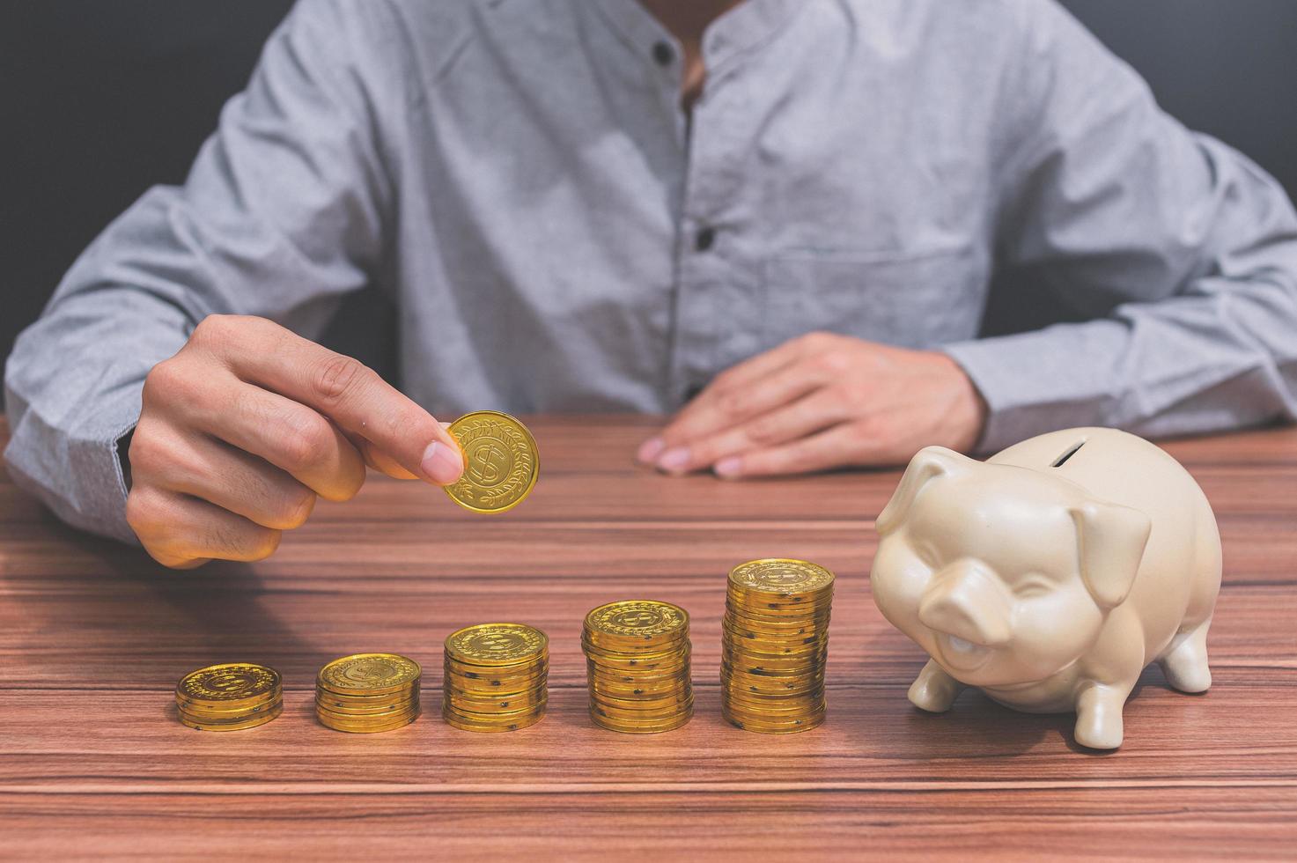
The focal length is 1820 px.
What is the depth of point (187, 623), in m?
0.633
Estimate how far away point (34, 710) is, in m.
0.562
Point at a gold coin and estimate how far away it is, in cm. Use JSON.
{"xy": [780, 579], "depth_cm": 56.1}
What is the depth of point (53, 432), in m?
0.714
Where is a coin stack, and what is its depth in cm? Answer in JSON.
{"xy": [776, 645], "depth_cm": 54.4}
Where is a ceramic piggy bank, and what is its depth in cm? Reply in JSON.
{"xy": [1050, 574], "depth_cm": 50.1}
